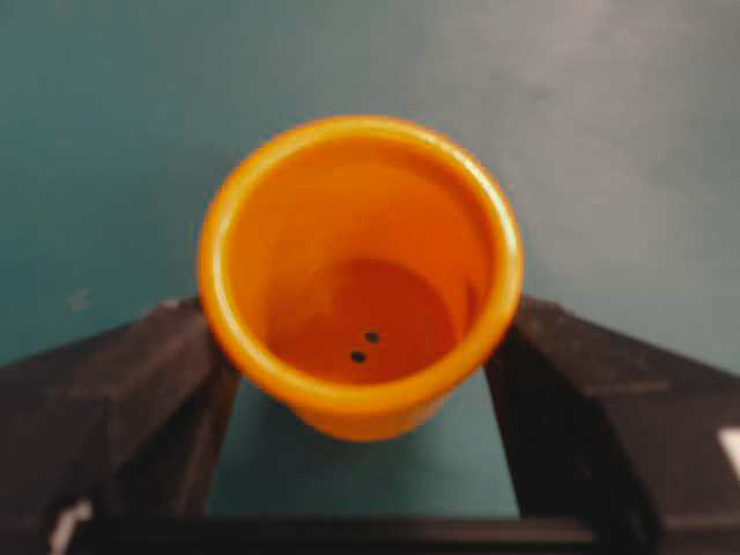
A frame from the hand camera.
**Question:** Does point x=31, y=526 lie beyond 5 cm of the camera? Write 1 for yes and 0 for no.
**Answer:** 1

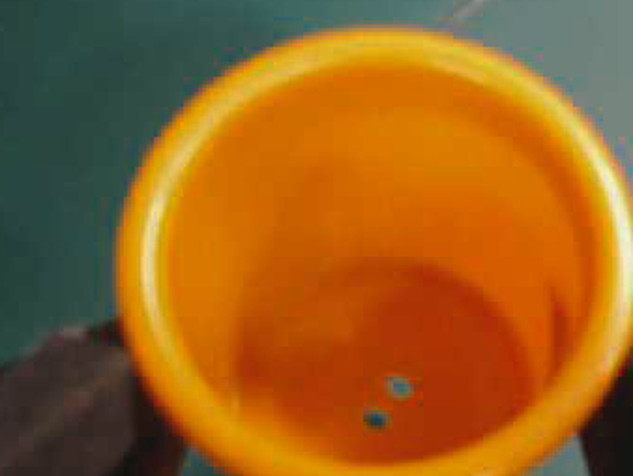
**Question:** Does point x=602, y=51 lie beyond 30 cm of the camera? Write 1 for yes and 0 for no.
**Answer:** 0

